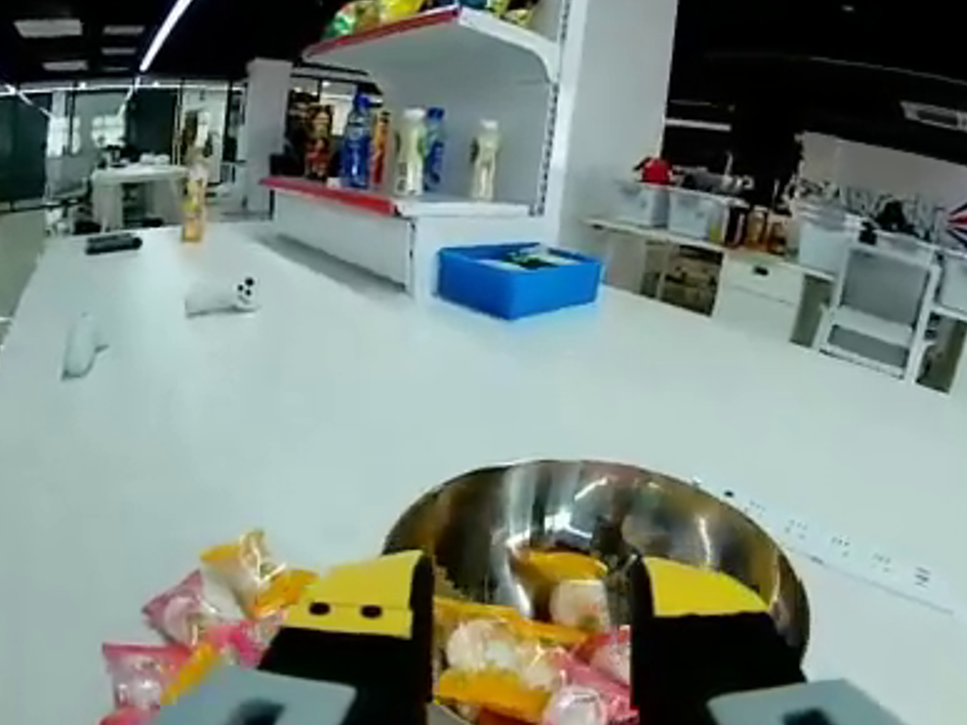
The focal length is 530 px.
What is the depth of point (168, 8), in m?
3.916
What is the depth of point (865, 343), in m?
1.928
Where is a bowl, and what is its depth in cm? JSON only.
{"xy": [723, 546], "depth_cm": 25.3}
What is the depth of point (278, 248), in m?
1.211
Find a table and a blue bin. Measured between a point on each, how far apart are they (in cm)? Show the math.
Table: pixel (318, 393), depth ≈ 53.3 cm
Blue bin: pixel (523, 283), depth ≈ 87.7 cm
Difference in the image plane ≈ 25.0 cm
Depth difference = 87.7 − 53.3 = 34.4 cm
Straight-line distance = √(difference in the image plane² + depth difference²) = √(25.0² + 34.4²) = 42.5 cm
